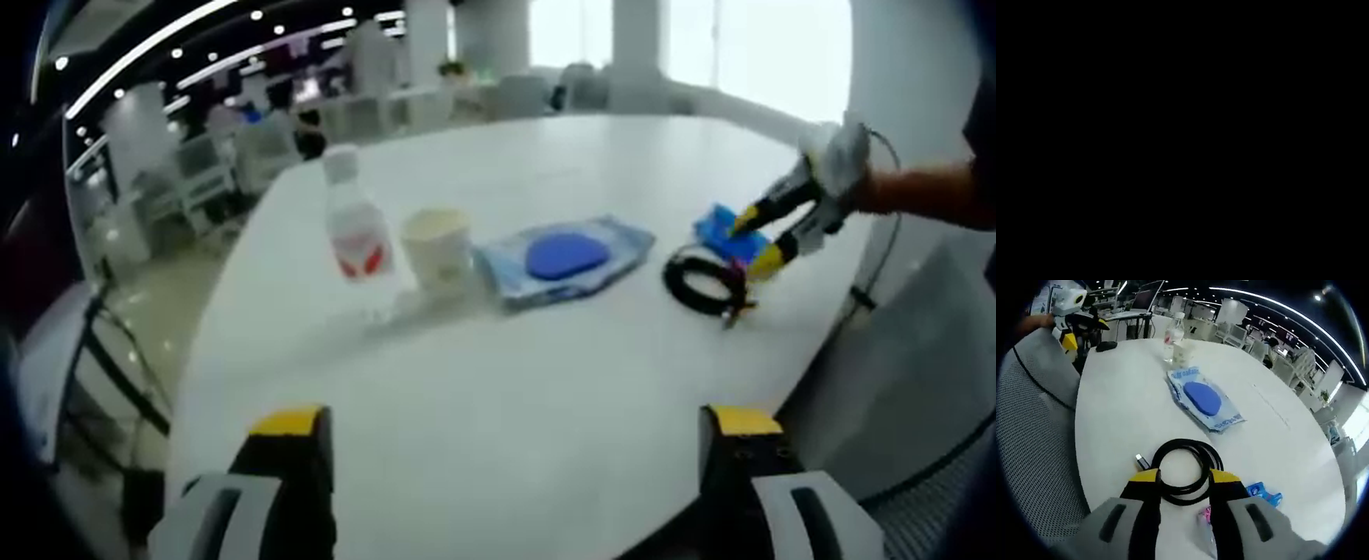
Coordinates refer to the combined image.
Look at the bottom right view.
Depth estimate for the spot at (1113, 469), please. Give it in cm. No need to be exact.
15 cm
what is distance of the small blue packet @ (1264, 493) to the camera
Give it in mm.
153 mm
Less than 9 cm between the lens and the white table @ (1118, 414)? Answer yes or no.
No
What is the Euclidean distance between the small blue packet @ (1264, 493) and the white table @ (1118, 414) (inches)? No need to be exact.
12 in
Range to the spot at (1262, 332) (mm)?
2261 mm
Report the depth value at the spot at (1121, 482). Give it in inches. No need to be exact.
6 in
